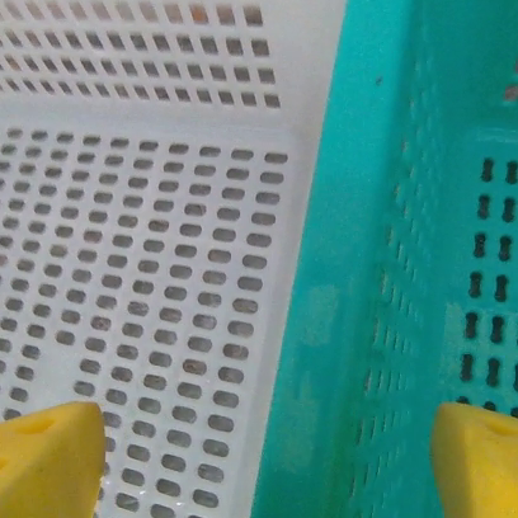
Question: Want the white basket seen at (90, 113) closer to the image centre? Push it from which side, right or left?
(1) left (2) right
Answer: (1)

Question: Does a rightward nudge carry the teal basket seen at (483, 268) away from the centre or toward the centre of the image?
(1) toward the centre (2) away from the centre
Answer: (2)

